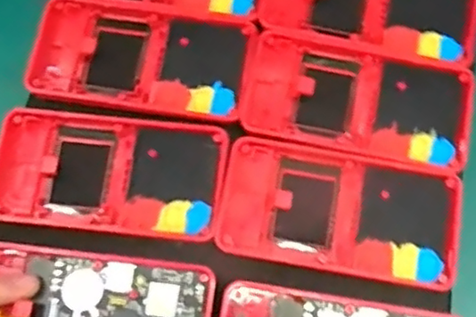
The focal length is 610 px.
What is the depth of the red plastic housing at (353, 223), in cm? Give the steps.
Opposite edges: (222, 191), (458, 234)
Physical span: about 12.4 cm
Span in the image = sqrt((458 - 222)^2 + (234 - 191)^2) = 240 px
Distance from the camera = focal length * physical span / span in the image = 610 * 12.4 / 240 = 31.5 cm
